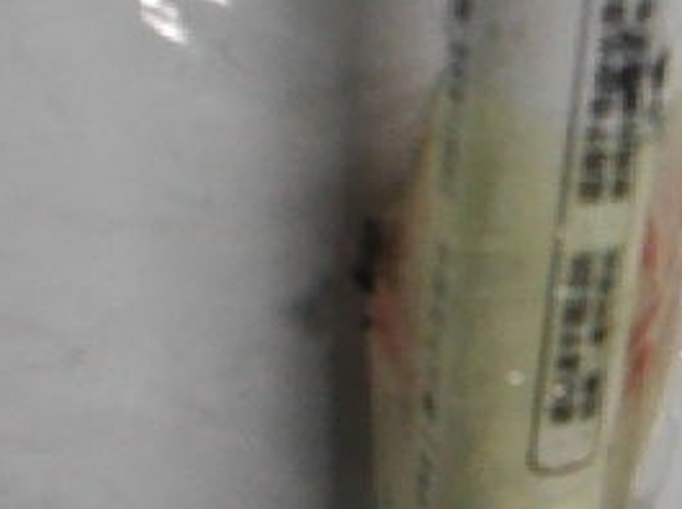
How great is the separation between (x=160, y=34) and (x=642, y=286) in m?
0.043

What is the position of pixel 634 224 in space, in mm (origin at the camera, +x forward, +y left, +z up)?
(78, -18, 2)

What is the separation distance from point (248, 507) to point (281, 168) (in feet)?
0.100

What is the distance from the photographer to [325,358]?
110 mm

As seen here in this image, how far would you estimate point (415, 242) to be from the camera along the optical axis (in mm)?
88

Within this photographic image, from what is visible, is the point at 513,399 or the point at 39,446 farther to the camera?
the point at 39,446

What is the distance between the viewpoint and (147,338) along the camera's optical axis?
0.349ft

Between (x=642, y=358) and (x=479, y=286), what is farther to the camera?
(x=642, y=358)

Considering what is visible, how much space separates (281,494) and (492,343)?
0.039m

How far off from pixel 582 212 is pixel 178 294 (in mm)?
41

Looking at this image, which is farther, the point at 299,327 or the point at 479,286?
the point at 299,327

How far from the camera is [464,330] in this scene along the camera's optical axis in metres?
0.080

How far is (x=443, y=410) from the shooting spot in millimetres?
84

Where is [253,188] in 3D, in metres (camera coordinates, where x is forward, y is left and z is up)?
(0.104, 0.007, 0.005)

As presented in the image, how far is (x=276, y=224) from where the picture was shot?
10.5 cm

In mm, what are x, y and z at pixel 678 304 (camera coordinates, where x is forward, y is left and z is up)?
(112, -30, -4)

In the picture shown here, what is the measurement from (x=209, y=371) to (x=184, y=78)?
2.4 centimetres

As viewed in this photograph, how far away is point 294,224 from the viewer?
0.347 feet

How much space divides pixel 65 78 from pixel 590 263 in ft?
0.146

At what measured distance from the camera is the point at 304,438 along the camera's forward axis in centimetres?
11.1

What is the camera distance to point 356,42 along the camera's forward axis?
0.335 feet
